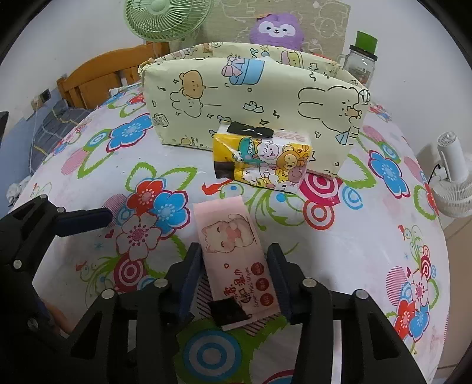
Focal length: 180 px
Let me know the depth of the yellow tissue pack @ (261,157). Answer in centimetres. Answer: approx. 12.7 cm
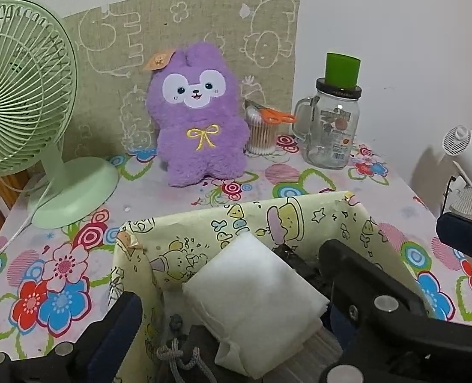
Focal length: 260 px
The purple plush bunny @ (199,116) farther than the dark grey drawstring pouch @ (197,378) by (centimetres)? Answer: approx. 23.0 cm
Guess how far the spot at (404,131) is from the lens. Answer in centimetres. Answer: approx. 57.5 cm
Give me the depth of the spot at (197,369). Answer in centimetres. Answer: approx. 12.3 cm
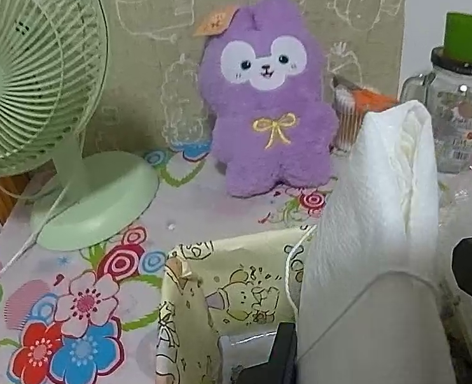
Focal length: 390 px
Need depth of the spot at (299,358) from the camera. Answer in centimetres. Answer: approx. 8.8 cm
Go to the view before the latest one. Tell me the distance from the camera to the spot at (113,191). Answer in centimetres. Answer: approx. 38.0 cm
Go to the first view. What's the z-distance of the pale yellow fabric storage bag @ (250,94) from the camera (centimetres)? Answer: approx. 11.5 cm
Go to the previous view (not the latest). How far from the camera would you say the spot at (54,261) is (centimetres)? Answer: approx. 27.0 cm
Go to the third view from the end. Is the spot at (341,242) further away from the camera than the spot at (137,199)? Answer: no
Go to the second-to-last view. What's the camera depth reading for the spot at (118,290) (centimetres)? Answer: approx. 14.0 cm
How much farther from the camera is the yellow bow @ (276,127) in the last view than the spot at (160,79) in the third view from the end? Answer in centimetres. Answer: 27.8 cm
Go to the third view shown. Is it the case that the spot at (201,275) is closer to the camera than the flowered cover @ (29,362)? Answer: yes
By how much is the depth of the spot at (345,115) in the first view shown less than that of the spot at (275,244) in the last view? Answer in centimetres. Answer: 12.5 cm
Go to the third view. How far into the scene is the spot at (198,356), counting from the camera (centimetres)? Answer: approx. 21.5 cm
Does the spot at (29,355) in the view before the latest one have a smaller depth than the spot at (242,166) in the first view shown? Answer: no
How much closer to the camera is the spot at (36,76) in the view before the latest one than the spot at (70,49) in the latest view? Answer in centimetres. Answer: 8.7 cm
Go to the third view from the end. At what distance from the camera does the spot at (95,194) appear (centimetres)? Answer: approx. 15.5 cm
